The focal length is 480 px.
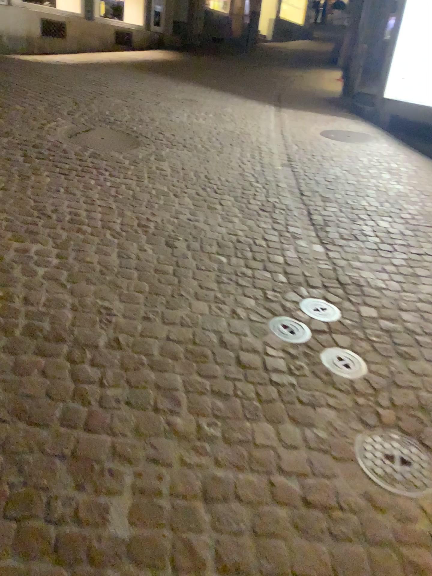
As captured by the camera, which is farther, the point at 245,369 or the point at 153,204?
the point at 153,204

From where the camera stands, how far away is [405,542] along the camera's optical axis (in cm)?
140

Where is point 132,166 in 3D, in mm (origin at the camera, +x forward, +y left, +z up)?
(3777, 652, 911)

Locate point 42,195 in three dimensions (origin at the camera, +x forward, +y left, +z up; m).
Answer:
(2.99, 1.08, 0.54)

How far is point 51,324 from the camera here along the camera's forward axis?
6.39 ft

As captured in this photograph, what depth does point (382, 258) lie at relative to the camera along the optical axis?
121 inches

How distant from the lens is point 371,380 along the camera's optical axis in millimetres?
2023

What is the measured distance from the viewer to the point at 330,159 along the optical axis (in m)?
5.00

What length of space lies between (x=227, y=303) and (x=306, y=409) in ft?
2.33

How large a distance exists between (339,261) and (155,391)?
166 centimetres

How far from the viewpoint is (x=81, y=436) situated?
151 centimetres

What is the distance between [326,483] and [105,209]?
6.91 ft

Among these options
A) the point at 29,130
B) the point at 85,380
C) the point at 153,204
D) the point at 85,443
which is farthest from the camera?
the point at 29,130

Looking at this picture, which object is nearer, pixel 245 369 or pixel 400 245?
pixel 245 369

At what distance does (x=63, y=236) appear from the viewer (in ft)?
8.50

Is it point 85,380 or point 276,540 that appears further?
point 85,380

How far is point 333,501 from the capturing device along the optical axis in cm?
148

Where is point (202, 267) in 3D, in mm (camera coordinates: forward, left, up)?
(2592, 69, 76)

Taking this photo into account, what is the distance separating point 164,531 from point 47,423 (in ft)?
1.70

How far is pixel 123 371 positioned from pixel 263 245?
1463 millimetres

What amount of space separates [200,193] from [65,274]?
1548 millimetres

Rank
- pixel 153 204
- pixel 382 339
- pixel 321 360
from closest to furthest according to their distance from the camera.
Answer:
pixel 321 360 → pixel 382 339 → pixel 153 204

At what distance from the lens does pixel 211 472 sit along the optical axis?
4.90 feet
